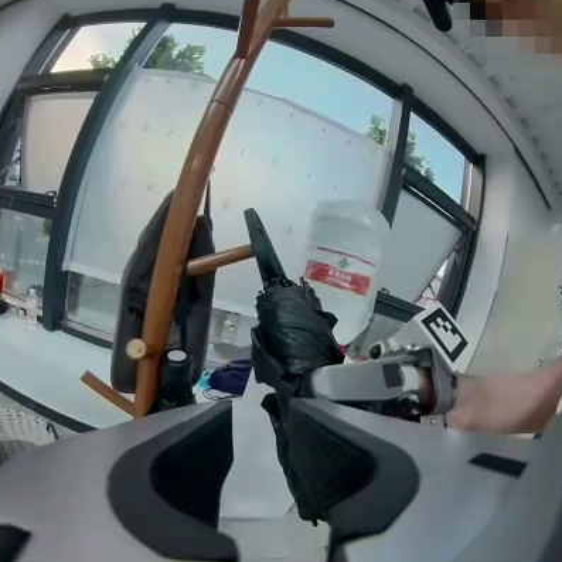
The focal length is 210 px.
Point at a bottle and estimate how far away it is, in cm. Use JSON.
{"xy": [347, 237], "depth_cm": 55.7}
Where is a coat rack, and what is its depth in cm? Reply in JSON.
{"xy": [227, 101], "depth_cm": 19.6}
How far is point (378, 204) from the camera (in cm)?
110.4
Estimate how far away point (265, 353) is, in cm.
18.8
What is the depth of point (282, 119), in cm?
99.6
